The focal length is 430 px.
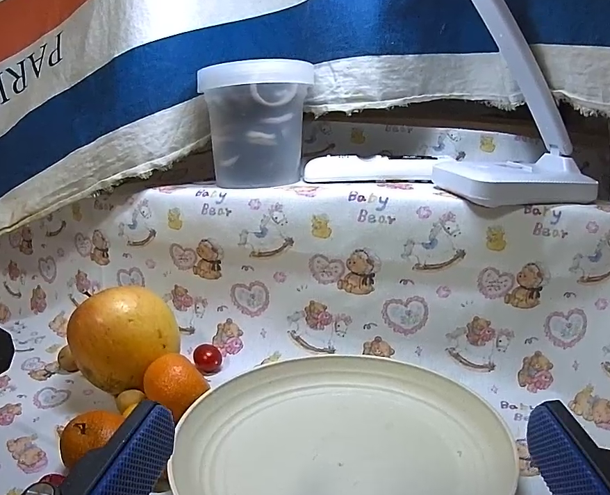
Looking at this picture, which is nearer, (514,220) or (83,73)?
(514,220)

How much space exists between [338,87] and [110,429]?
0.312 metres

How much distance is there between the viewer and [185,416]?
0.777 feet

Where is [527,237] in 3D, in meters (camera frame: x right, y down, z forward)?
(0.163, -0.009, 0.285)

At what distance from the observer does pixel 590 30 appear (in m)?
0.221

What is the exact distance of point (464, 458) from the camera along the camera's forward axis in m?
0.221

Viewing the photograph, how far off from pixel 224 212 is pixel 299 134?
0.308 ft

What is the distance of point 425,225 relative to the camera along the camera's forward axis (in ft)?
1.004

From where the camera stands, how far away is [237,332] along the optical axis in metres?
0.372

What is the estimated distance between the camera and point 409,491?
0.201 meters

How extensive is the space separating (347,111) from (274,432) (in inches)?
10.35

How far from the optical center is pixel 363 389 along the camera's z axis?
301mm

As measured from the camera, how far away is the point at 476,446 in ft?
0.750

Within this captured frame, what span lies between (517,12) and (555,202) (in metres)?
0.154

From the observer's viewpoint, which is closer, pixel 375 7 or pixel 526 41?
pixel 526 41

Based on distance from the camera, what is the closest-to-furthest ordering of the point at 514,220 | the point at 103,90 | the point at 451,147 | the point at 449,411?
1. the point at 449,411
2. the point at 514,220
3. the point at 103,90
4. the point at 451,147

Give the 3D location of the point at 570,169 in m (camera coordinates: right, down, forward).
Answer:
(0.218, -0.070, 0.302)

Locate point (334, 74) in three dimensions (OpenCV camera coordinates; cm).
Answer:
(2.3, -15.2, 35.3)

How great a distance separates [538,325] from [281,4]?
0.376 m

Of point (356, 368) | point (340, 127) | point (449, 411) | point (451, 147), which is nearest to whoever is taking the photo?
point (449, 411)

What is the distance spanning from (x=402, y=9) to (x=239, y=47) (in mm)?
165

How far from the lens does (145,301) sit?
0.970 ft

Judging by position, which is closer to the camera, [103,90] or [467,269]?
[467,269]
